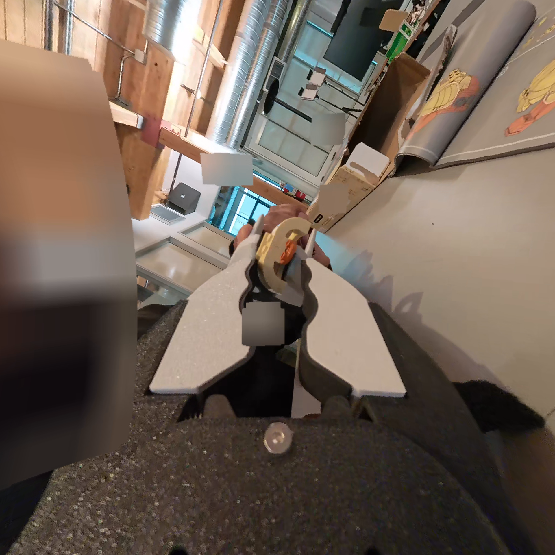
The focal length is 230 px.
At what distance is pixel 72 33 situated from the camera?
210.7cm

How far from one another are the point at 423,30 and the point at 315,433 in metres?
3.853

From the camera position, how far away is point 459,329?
0.130 m

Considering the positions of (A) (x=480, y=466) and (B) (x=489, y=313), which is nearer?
(A) (x=480, y=466)

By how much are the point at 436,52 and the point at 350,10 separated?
5876 mm

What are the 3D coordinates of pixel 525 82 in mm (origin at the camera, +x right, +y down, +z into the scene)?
(185, -146, 174)

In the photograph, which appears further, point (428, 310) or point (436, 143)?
point (436, 143)

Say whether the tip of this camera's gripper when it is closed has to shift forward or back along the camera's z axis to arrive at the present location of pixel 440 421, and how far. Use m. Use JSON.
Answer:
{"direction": "back", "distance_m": 0.087}

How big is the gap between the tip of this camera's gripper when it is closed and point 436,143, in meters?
0.213

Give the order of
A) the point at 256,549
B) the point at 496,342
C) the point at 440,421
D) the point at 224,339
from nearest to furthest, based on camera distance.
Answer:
the point at 256,549
the point at 440,421
the point at 224,339
the point at 496,342

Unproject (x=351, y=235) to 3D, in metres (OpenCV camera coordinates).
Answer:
(0.133, -0.075, 0.416)

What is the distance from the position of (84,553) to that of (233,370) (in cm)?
3.9

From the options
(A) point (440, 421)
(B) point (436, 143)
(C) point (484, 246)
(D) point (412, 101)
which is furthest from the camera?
(D) point (412, 101)

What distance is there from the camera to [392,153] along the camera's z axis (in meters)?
0.413

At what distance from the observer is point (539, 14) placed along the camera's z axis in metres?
0.198

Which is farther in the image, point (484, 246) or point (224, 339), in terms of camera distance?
point (484, 246)

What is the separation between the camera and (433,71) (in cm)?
35.4

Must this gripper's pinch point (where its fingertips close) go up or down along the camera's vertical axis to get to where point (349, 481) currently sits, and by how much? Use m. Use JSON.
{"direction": "down", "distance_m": 0.048}

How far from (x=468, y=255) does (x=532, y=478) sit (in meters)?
0.114

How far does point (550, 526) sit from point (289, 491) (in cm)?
9.2

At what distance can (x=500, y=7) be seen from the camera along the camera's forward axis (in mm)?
202

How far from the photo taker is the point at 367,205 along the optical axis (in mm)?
408

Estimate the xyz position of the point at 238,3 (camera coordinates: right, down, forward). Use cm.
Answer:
(-66.8, -474.0, 403.4)

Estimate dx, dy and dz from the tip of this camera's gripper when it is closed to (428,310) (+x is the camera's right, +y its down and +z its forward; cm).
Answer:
(10.3, 3.2, 1.4)

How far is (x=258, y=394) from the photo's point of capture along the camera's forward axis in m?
0.310

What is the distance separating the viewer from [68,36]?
2.007 m

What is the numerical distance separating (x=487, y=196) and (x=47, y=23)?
8.666 feet
